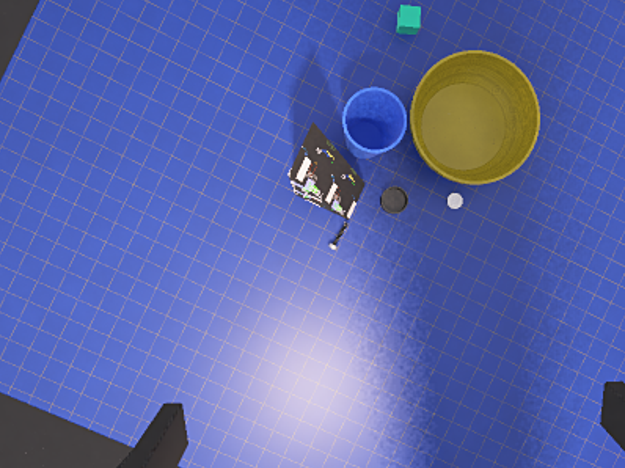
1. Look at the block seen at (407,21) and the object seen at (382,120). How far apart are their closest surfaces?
108 millimetres
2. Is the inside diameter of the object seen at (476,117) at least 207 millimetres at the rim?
No
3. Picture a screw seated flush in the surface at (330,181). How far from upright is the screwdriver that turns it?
68°
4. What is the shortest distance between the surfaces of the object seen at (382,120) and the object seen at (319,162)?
16 millimetres
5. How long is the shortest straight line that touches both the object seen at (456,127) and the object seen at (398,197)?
40 millimetres
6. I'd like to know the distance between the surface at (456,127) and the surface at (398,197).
109 millimetres
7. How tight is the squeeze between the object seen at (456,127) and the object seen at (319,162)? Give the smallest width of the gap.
71 millimetres
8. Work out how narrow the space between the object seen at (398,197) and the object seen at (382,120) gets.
40 millimetres
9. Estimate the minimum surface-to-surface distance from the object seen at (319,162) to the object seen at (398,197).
23 millimetres
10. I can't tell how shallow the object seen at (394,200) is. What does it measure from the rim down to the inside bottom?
11 millimetres
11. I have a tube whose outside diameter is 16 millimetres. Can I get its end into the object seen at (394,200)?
Yes
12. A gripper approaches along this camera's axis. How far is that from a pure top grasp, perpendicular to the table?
1°
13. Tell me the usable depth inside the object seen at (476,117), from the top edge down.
43 millimetres
